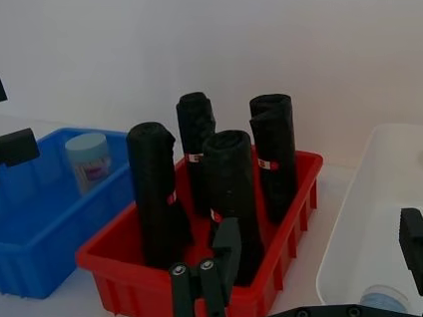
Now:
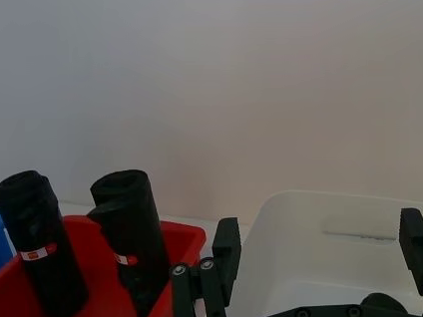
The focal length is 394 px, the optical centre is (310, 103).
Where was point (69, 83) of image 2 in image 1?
[208, 38]
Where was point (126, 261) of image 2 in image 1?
[269, 166]
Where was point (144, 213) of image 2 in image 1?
[287, 127]
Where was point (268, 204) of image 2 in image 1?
[379, 133]
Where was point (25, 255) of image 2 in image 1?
[191, 157]
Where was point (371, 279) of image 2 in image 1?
out of view
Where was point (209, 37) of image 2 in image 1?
[330, 0]
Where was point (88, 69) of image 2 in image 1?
[225, 26]
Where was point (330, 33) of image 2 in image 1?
out of view
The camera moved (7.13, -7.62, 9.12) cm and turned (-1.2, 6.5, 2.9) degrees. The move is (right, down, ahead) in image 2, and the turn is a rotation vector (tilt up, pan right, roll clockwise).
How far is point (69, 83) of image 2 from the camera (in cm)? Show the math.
Same point in image 1: (208, 38)
Lens distortion: small
With the camera's turn undone = (208, 38) rotated by (1.2, -6.5, -2.9) degrees = (155, 34)
Disparity in x = 155 - 69 = 86 px
Pixels from centre = 155 - 310 = -155 px
Depth = (focal length · move right - pixels from centre · move ahead) / disparity = (394 · 7.13 - (-155) · 9.12) / 86 = (2809.22 - (-1413.6)) / 86 = 4222.82 / 86 = 49.1 cm
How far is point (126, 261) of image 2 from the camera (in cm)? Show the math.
Same point in image 1: (269, 166)
Lens distortion: small
With the camera's turn undone = (269, 166) rotated by (1.2, -6.5, -2.9) degrees = (226, 162)
Disparity in x = 226 - 126 = 100 px
Pixels from centre = 226 - 310 = -84 px
Depth = (focal length · move right - pixels from centre · move ahead) / disparity = (394 · 7.13 - (-84) · 9.12) / 100 = (2809.22 - (-766.08)) / 100 = 3575.3 / 100 = 35.8 cm
